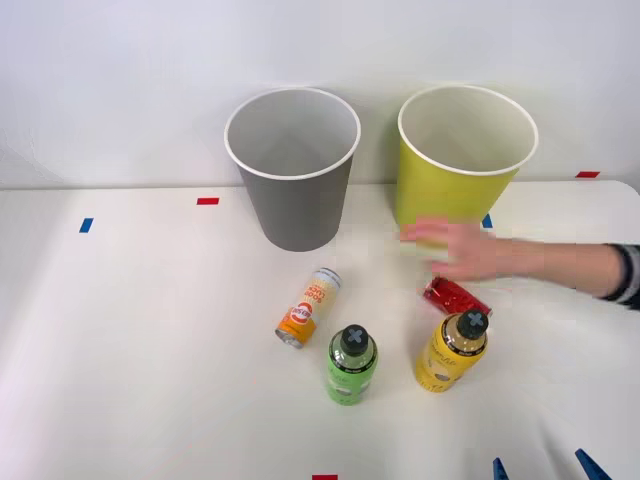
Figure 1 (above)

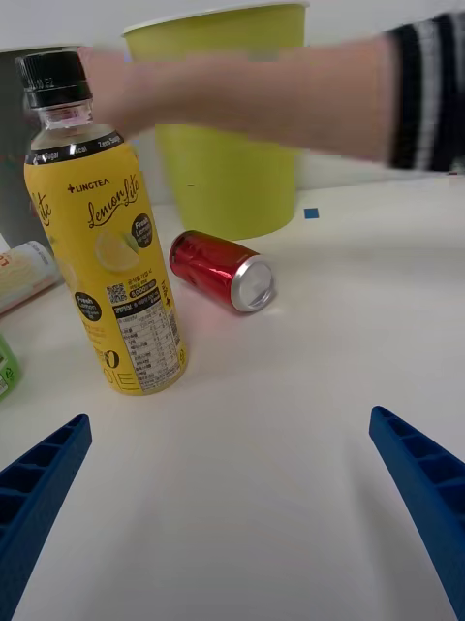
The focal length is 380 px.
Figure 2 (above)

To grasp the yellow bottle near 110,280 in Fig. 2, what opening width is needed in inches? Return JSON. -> {"answer_in": 2.3}
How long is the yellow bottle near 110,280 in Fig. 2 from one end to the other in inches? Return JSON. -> {"answer_in": 8.1}
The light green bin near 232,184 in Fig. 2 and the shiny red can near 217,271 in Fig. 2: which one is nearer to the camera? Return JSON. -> {"answer": "shiny red can"}
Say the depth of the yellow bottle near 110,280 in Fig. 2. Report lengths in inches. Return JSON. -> {"answer_in": 8.6}
